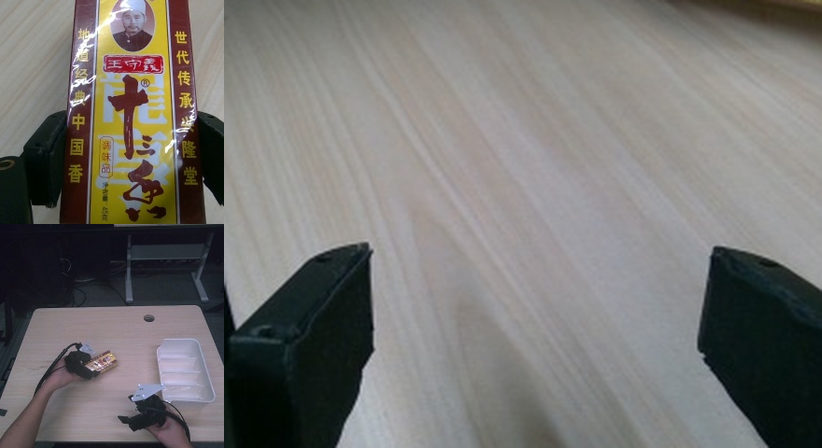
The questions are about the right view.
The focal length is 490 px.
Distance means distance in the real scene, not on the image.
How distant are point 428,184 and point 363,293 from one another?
9.3cm

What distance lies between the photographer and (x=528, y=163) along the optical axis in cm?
18.3

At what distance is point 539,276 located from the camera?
15.9 centimetres

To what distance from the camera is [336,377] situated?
7.8 centimetres

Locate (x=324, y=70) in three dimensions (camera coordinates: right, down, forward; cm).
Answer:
(-8.9, -6.9, 21.7)

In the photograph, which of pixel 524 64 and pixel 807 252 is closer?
pixel 807 252

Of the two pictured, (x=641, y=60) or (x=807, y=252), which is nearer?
(x=807, y=252)

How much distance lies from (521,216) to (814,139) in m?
0.11

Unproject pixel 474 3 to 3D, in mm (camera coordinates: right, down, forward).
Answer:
(-24, -105, 236)

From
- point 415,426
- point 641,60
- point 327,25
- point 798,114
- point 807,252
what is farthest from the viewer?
point 327,25

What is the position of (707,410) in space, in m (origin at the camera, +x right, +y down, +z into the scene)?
(0.050, 0.051, 0.135)

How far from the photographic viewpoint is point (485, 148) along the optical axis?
0.19 meters

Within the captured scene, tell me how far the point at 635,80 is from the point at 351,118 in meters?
0.12

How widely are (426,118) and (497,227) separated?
0.198 ft

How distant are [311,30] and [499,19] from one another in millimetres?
92

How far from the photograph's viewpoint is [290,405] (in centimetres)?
6.4

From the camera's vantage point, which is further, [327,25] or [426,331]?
[327,25]

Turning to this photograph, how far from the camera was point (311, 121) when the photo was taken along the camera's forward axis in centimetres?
20.1

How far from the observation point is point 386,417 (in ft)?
0.45

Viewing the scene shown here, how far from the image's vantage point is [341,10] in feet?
0.79

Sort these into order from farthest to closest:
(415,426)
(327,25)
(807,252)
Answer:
(327,25)
(807,252)
(415,426)

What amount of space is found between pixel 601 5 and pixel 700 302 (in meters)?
0.15

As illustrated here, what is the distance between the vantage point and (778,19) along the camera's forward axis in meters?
0.22
